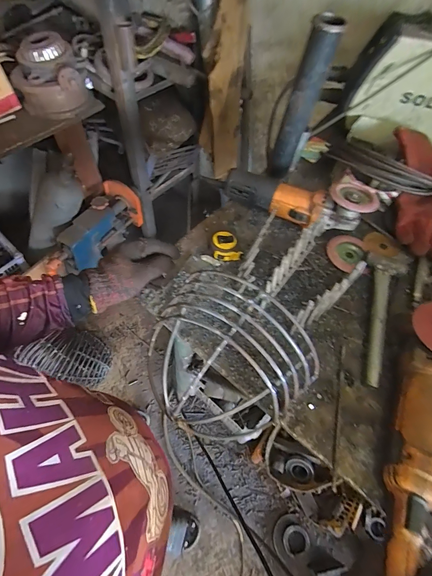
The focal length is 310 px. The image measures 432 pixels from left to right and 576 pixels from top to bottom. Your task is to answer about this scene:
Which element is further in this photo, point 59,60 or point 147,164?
point 147,164

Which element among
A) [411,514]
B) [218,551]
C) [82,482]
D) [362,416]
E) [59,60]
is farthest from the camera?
[218,551]

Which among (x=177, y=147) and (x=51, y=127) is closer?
(x=51, y=127)

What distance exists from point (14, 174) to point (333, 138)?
1502mm

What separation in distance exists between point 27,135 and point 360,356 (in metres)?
1.048

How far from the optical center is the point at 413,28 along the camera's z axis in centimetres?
61.2

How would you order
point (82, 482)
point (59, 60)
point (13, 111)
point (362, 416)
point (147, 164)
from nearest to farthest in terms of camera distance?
point (82, 482), point (362, 416), point (59, 60), point (13, 111), point (147, 164)

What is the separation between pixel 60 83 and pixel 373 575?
1202mm

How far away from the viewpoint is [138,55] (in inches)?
39.25

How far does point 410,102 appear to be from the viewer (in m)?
0.678

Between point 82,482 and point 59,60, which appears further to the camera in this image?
point 59,60

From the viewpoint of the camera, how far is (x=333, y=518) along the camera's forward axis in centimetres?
105.4

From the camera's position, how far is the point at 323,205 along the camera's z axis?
0.562 m

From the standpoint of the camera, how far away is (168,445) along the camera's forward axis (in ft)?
3.925

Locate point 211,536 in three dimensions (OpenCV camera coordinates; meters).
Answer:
(-0.017, 0.823, 1.069)

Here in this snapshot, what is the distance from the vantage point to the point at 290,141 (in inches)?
23.45

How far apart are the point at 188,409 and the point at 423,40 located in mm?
1276

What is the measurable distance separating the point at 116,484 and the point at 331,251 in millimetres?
510

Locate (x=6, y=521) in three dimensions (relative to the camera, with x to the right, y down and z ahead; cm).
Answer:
(-12.7, 14.0, 19.0)

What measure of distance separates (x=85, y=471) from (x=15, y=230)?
193.2 centimetres

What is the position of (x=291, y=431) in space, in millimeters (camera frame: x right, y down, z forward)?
(104, 196, 440)

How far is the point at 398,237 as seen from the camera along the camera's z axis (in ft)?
1.958

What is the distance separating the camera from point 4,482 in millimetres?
202
